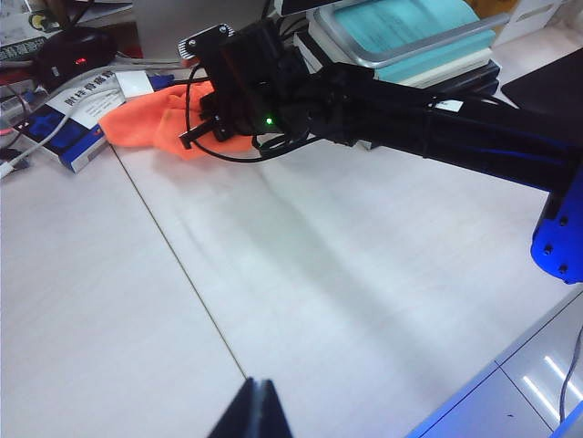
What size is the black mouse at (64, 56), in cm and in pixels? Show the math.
Real size ≈ 10.9 cm
Opposite edges: (35, 70), (111, 35)
Size in pixels = √((111 − 35)² + (70 − 35)²) = 84 px
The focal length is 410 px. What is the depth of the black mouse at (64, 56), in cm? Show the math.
Distance from the camera = focal length × real size ÷ size in pixels = 410 × 10.9 ÷ 84 = 53.2 cm
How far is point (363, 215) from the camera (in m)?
0.569
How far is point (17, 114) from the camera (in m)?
0.541
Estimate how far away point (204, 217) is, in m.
0.529
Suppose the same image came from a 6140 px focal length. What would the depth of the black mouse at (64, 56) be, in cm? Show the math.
Distance from the camera = focal length × real size ÷ size in pixels = 6140 × 10.9 ÷ 84 = 796.7 cm
